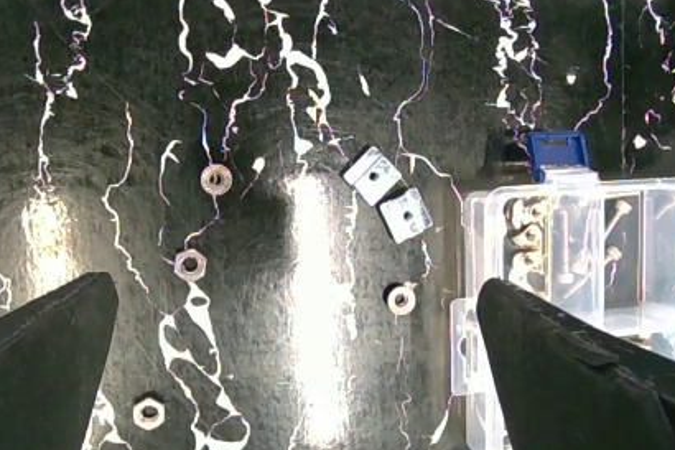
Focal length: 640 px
Sweeping your gaze up the frame from its lower edge, which would you notice first, the round nut seen at (147, 412) or the blue latch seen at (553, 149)?
the round nut

Would pulling the blue latch toward the round nut seen at (147, 412) mean dragging it to the right in the image?
no

If the robot finishes with the round nut seen at (147, 412) and moves on to the blue latch, is its sideways motion in the image to the right or left?
right

In a Cartesian frame with y pointing up over the image, would subtracting the y of the blue latch from the y of the round nut seen at (147, 412) give a positive or negative number?
negative

